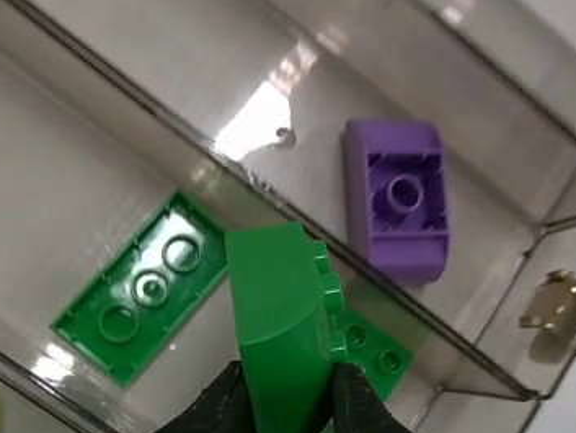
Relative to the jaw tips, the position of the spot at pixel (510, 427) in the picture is lower.
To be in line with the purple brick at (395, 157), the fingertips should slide 0.034 meters right.
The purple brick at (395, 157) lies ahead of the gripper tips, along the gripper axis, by 0.105 meters.
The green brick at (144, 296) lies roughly 0.087 meters from the fingertips.
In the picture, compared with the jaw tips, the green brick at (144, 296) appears higher.
